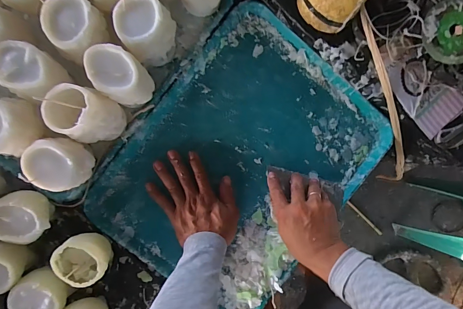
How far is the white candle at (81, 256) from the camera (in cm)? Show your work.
Edges: (49, 260), (111, 260)
Physical size ≈ 9.7 cm
Size in pixels = 111 − 49 = 62 px
Focal length ≈ 310 px
Depth = focal length × physical size ÷ size in pixels = 310 × 9.7 ÷ 62 = 48.5 cm
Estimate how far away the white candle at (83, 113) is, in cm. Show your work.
Edges: (45, 95), (125, 129)
Physical size ≈ 12.2 cm
Size in pixels = √((125 − 45)² + (129 − 95)²) = 87 px
Depth = focal length × physical size ÷ size in pixels = 310 × 12.2 ÷ 87 = 43.5 cm
